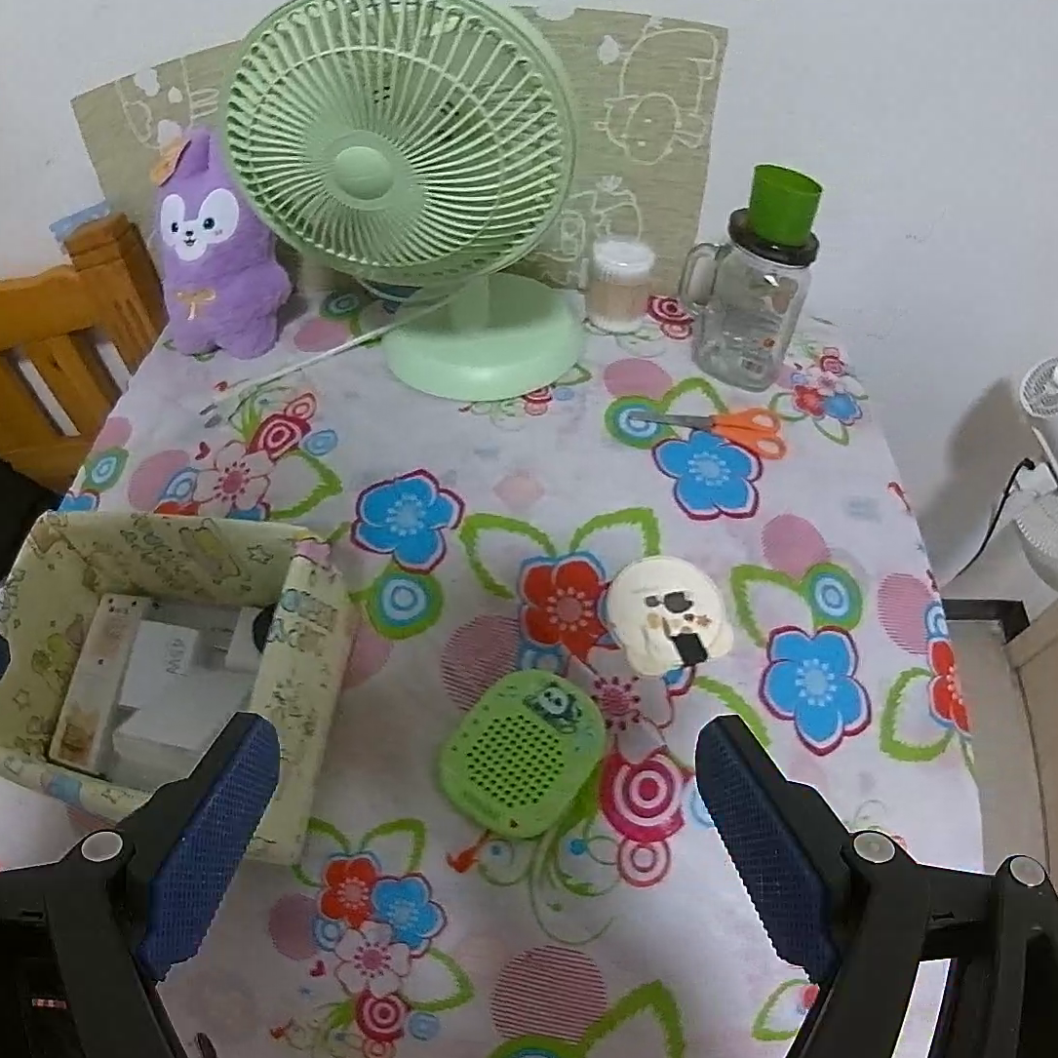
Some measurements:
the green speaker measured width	7.4 centimeters.
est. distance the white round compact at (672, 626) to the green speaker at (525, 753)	11.5 centimeters.
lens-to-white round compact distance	34.2 centimeters.
